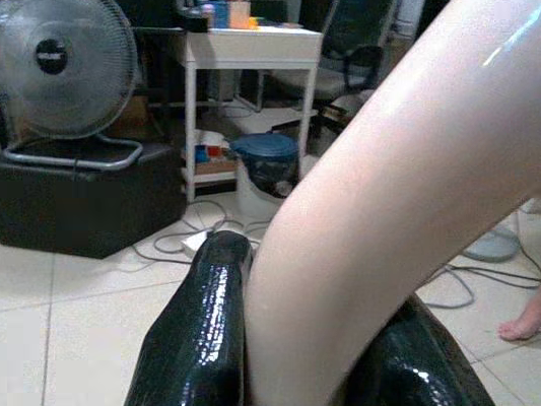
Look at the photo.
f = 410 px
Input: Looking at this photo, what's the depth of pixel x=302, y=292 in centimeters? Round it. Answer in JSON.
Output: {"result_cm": 6}
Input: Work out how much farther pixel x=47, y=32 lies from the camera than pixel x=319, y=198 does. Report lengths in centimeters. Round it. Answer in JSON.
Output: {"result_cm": 99}
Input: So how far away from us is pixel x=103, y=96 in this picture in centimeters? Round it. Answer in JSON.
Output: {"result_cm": 111}
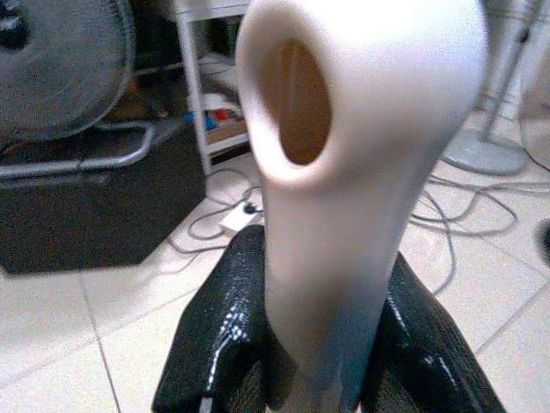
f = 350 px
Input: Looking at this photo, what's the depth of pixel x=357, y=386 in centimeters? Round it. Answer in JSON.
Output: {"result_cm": 6}
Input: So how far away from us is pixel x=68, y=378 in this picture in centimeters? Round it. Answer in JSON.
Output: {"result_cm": 72}
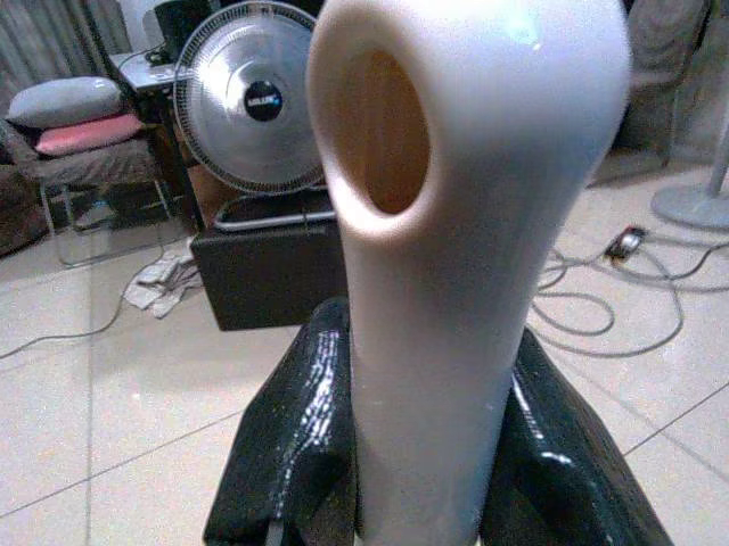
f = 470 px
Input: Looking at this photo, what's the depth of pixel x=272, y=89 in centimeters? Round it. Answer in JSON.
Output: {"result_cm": 104}
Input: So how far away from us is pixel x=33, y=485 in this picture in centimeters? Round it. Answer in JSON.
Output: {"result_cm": 92}
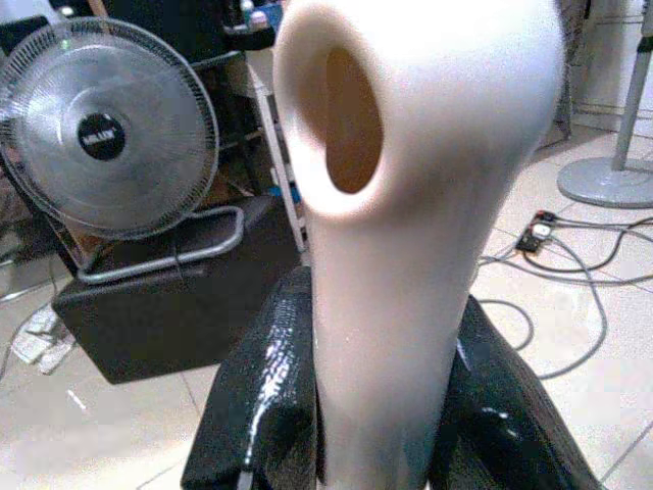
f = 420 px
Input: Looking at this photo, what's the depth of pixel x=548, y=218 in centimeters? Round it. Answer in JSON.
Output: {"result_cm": 125}
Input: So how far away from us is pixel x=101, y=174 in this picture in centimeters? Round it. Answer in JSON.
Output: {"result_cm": 83}
